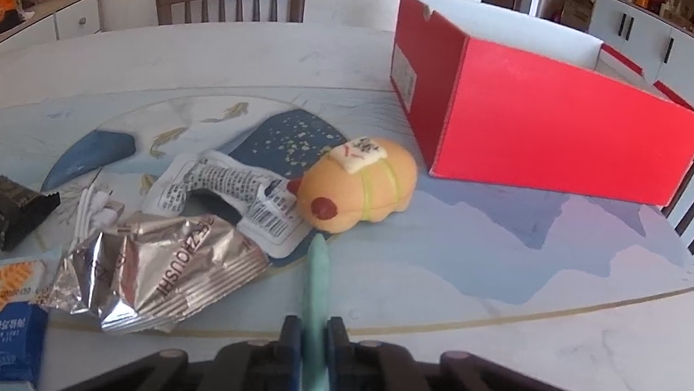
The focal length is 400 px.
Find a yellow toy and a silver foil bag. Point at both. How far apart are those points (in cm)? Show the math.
Yellow toy: at (367, 178), depth ≈ 20.6 cm
Silver foil bag: at (143, 272), depth ≈ 15.5 cm
Difference across the image ≈ 10.8 cm
Depth difference = 20.6 − 15.5 = 5.1 cm
Straight-line distance = √(difference across the image² + depth difference²) = √(10.8² + 5.1²) = 11.9 cm
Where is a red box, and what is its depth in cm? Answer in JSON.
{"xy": [492, 112], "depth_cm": 24.1}
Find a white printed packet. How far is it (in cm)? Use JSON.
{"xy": [257, 192], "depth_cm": 22.7}
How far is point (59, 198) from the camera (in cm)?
22.9
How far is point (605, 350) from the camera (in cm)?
17.6
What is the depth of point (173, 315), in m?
0.160
